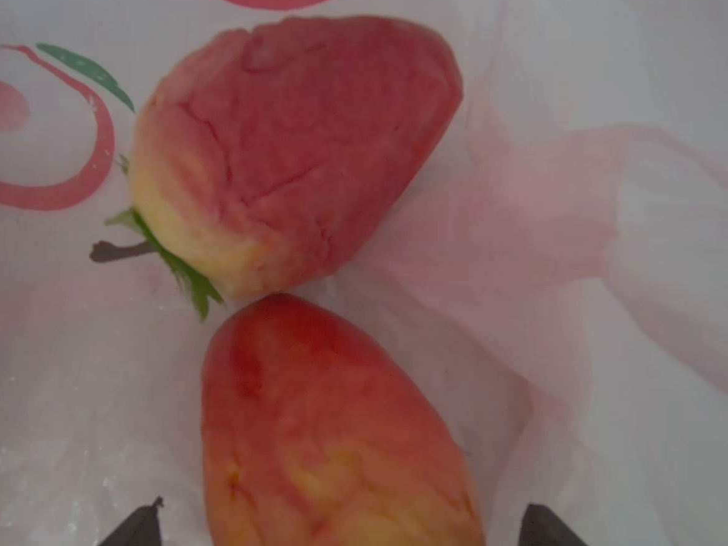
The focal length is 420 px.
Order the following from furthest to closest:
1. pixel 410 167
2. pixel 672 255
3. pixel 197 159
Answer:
1. pixel 672 255
2. pixel 410 167
3. pixel 197 159

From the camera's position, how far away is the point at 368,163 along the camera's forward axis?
0.088 metres

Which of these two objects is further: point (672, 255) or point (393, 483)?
point (672, 255)

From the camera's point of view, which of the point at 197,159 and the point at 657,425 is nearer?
the point at 197,159

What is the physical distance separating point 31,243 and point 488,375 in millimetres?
145

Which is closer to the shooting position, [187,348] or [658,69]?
[187,348]

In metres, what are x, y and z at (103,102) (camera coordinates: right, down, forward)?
(-0.085, -0.052, 0.128)

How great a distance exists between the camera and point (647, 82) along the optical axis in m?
0.151

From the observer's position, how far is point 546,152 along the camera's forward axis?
145 mm

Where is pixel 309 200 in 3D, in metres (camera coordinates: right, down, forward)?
(-0.011, -0.013, 0.083)

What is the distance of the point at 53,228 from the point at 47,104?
39 millimetres

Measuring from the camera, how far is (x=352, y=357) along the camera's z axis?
9.0 centimetres

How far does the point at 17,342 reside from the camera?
11.3 cm

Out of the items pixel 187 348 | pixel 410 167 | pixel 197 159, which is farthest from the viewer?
pixel 187 348

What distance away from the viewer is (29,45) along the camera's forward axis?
12.8cm

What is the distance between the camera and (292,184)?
80 millimetres

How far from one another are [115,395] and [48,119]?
8.6 cm

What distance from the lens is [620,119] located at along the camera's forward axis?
14.8 cm

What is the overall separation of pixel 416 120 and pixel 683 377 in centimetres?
11.3

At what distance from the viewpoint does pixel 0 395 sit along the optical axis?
0.110 metres

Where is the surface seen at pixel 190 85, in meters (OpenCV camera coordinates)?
(-0.033, -0.034, 0.078)

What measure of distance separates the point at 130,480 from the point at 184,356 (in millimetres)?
36
